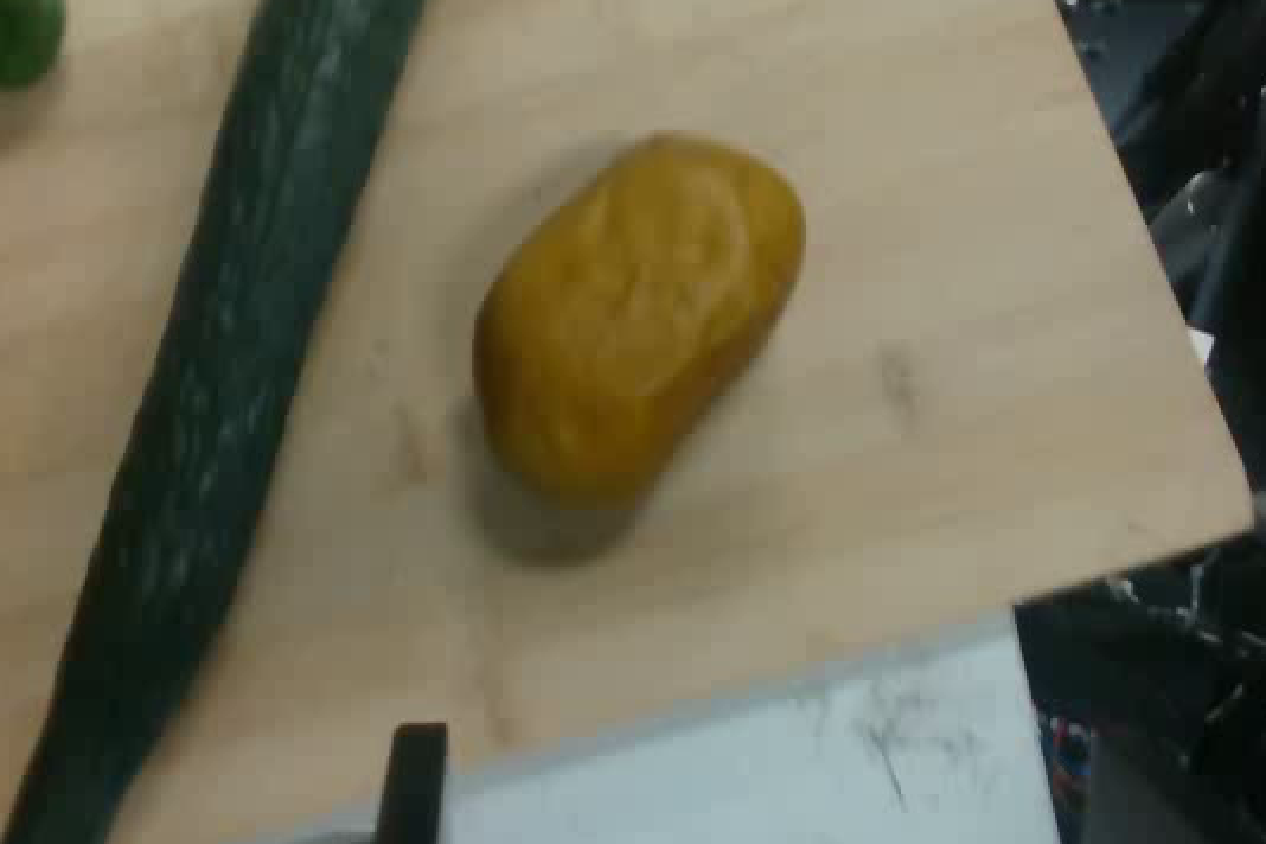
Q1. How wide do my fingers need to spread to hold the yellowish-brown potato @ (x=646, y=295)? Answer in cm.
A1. 6 centimetres

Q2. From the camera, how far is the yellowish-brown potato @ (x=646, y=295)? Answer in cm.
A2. 32 centimetres

